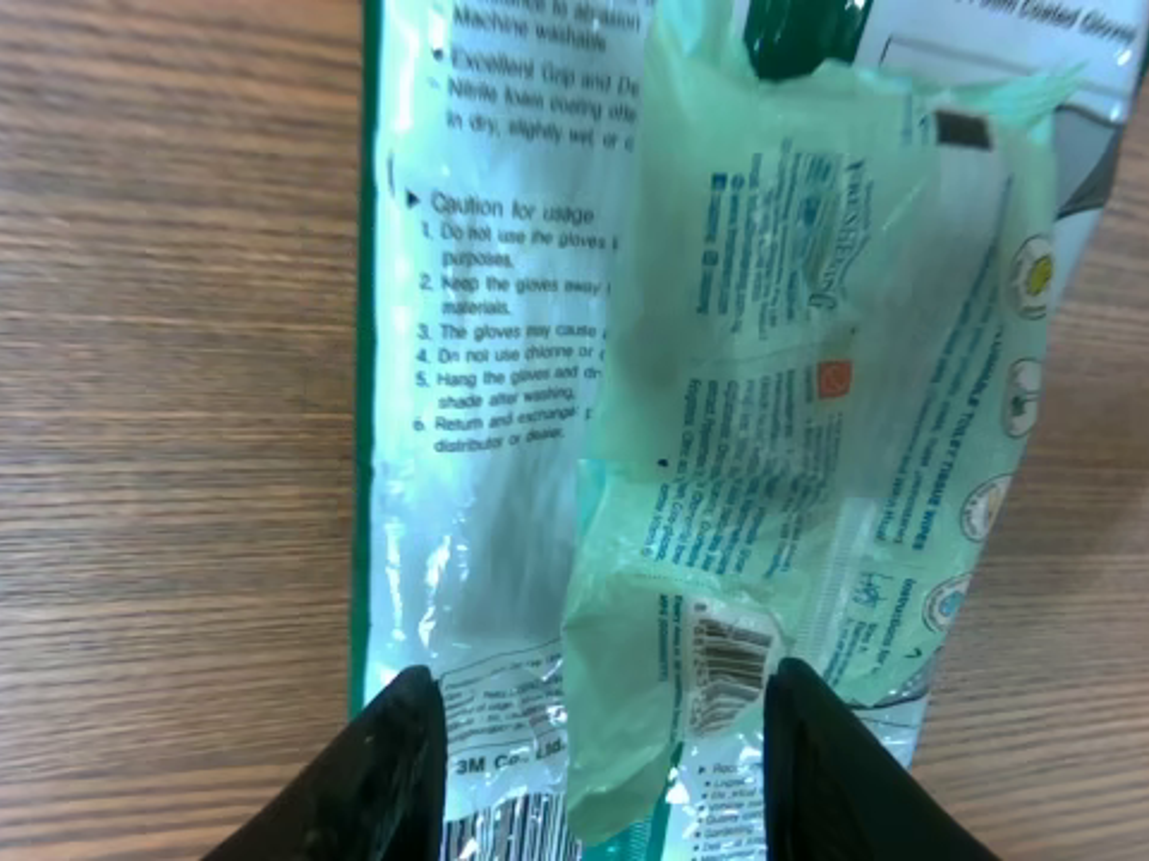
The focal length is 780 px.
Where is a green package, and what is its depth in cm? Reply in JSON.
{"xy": [831, 297], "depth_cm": 11.0}
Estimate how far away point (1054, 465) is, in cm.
18.5
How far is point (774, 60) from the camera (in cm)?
11.2
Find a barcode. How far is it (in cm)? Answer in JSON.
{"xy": [731, 649], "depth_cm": 12.7}
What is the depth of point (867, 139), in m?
0.11
